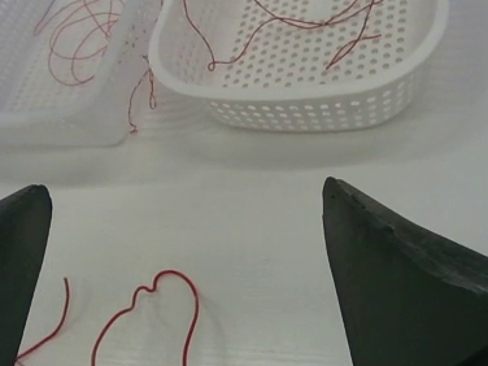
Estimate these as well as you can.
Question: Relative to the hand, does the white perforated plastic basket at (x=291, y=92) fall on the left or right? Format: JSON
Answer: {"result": "right"}

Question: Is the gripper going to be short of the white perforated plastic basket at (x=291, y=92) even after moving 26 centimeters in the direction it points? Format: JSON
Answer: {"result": false}

